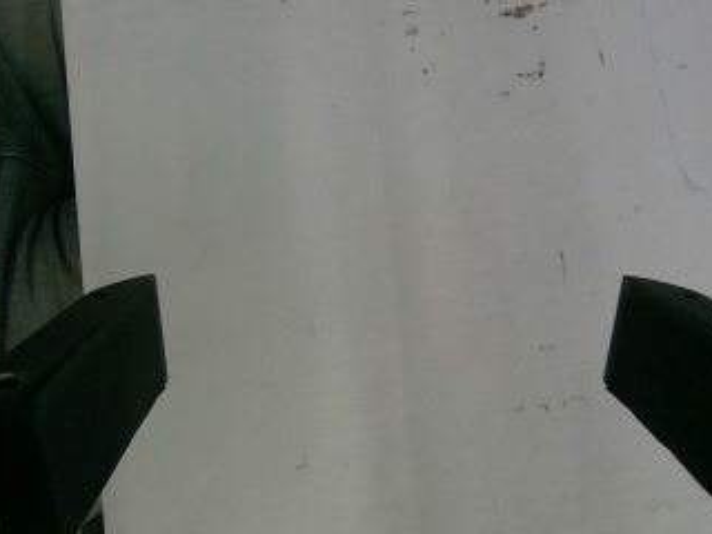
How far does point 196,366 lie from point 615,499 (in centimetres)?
20.5

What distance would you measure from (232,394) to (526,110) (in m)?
0.201

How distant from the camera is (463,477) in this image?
0.740ft

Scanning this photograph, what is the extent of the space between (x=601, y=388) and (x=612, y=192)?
94 millimetres

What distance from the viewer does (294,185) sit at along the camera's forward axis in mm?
240

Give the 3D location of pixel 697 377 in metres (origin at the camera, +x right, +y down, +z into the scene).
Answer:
(0.054, 0.017, 0.078)

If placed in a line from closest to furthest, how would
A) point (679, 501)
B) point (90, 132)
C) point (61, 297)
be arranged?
point (679, 501) → point (90, 132) → point (61, 297)

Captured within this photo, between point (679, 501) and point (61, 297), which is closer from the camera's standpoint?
point (679, 501)

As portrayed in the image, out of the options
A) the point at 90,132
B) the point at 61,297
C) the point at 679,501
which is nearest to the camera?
the point at 679,501

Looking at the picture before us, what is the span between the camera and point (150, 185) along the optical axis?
24.1 centimetres

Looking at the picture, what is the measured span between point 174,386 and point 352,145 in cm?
14.7

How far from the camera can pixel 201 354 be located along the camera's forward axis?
233mm

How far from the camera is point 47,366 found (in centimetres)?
6.3

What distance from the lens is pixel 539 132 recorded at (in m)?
0.241

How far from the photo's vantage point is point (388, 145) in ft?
0.791

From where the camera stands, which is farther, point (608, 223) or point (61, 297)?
point (61, 297)

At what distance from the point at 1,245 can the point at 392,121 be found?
29.5 centimetres

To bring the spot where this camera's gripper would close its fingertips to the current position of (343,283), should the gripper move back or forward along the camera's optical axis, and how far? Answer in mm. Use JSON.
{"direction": "forward", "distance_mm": 122}

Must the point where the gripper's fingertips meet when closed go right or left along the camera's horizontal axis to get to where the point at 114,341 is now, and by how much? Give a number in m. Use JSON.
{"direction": "left", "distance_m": 0.044}

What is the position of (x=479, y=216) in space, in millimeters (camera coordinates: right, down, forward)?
(60, -24, 237)

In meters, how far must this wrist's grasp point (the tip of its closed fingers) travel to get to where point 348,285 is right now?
0.123

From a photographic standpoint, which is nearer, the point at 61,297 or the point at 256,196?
the point at 256,196

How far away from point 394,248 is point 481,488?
11.9 centimetres

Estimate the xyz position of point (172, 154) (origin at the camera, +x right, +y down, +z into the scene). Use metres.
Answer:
(-0.094, -0.057, 0.243)

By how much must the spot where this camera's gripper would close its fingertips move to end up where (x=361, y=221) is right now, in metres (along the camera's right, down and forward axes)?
(-0.002, -0.031, 0.125)

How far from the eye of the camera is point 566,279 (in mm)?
234

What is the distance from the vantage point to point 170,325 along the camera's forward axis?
0.234 meters
